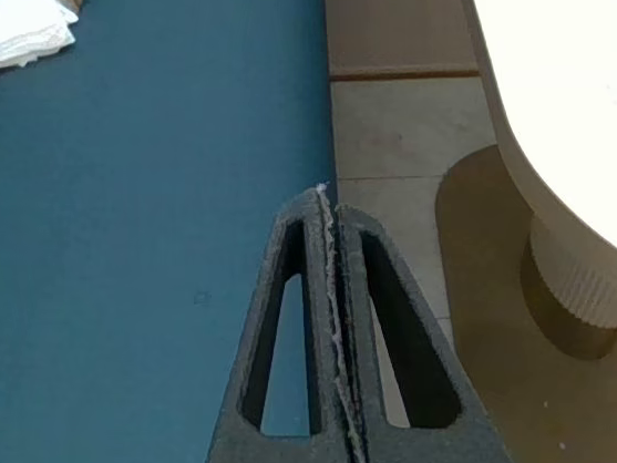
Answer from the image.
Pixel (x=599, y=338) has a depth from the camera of 112.4 centimeters.
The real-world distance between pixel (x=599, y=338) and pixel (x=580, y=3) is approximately 78.7 centimeters.
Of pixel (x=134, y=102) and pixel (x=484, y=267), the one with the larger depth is pixel (x=484, y=267).
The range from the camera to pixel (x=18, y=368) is 62.7 centimeters.
